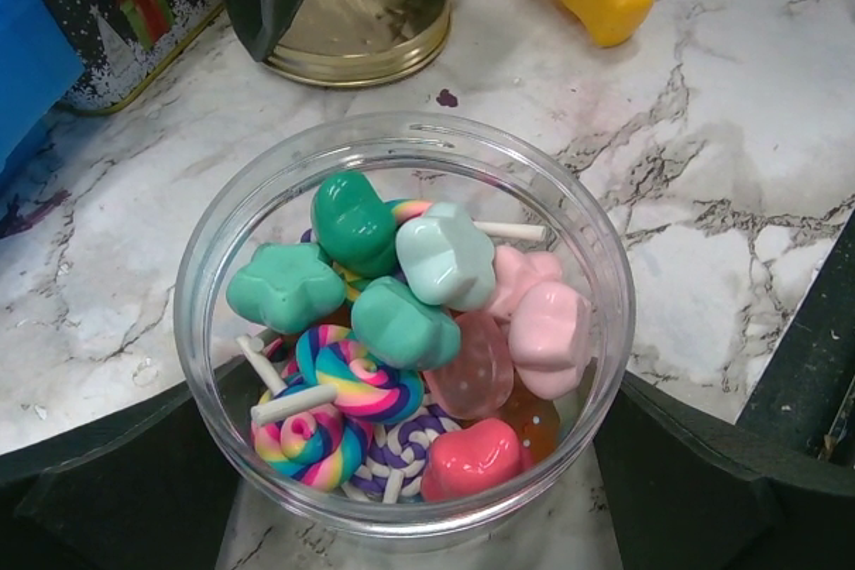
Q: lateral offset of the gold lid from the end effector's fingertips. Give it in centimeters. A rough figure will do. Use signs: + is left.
+2
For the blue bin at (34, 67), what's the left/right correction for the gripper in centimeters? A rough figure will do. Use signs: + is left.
+11
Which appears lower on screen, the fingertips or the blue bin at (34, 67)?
The fingertips.
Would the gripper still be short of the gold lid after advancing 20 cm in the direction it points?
No.
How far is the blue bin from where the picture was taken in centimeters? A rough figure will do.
16
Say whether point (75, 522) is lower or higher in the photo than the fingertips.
Lower.
